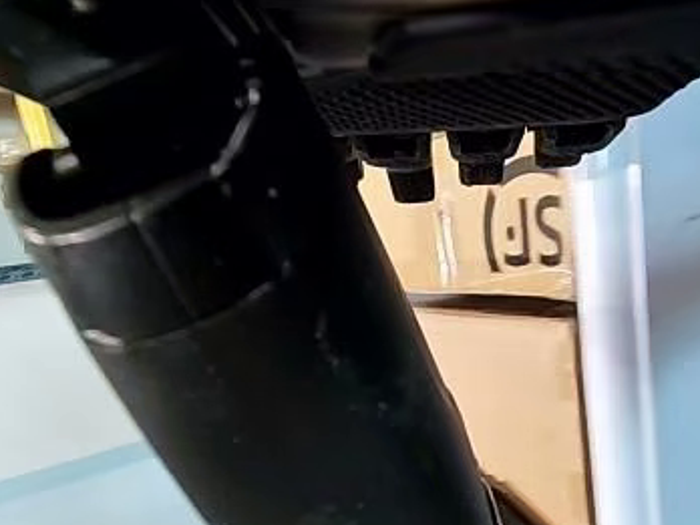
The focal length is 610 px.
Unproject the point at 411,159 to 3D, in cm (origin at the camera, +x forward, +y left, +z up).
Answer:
(12.4, -1.2, 2.0)

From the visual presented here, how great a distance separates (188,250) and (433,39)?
0.106ft

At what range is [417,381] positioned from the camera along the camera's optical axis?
0.074 m

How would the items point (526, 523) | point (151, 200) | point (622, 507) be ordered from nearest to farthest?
point (151, 200), point (622, 507), point (526, 523)

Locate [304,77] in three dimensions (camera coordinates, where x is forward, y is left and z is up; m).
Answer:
(0.075, 0.005, 0.021)

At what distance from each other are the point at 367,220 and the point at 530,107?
31mm

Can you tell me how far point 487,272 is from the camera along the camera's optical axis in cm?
44.8

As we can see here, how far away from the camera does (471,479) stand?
0.081 metres

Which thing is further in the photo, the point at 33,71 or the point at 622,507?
the point at 622,507

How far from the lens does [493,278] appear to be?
0.441 m

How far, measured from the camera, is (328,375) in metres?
0.067

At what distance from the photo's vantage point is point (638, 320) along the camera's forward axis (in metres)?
0.327

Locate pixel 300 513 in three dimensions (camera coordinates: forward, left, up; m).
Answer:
(0.071, 0.006, -0.030)

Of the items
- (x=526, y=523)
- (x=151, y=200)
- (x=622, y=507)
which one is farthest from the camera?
(x=526, y=523)

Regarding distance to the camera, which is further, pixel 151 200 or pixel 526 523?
pixel 526 523

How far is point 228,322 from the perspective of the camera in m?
0.063

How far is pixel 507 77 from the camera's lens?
0.077 metres

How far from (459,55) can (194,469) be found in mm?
55

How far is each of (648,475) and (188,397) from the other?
0.339m

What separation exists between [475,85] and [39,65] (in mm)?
48

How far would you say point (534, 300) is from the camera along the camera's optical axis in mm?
474

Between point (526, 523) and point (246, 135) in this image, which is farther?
point (526, 523)
